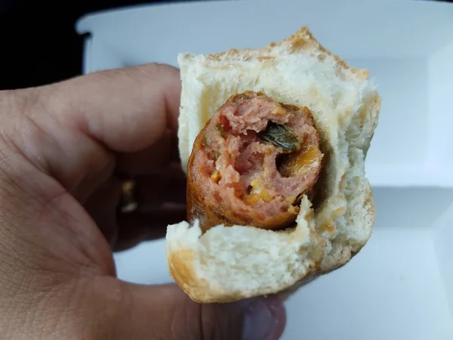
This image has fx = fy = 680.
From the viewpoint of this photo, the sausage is 162 mm away.
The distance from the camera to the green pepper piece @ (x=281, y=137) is 162 mm.
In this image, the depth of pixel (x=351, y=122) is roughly 166 mm.
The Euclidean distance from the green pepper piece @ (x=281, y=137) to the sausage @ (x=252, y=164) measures 9 mm.
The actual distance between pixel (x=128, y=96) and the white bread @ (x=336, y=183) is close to 85 mm.
